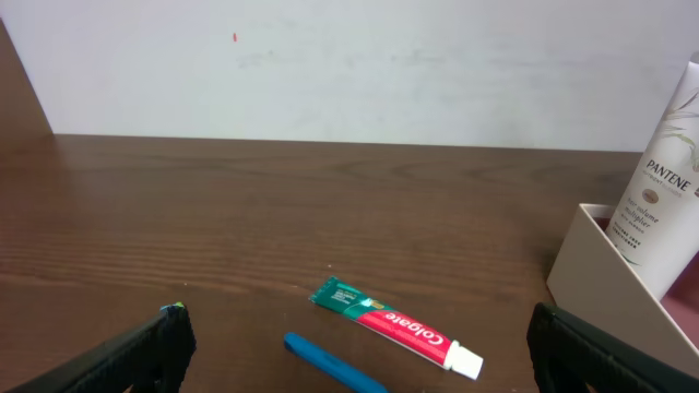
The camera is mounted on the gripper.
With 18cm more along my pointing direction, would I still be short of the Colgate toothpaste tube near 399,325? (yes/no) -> No.
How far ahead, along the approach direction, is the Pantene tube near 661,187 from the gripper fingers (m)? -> 0.131m ahead.
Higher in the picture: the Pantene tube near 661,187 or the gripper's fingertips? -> The Pantene tube near 661,187 is higher in the picture.
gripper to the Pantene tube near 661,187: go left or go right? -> My answer: right.
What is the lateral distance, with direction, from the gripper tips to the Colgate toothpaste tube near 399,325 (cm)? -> Best guess: 3.6cm right.
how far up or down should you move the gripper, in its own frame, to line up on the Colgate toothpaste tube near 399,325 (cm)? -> It's 13.8cm down in the gripper's frame.
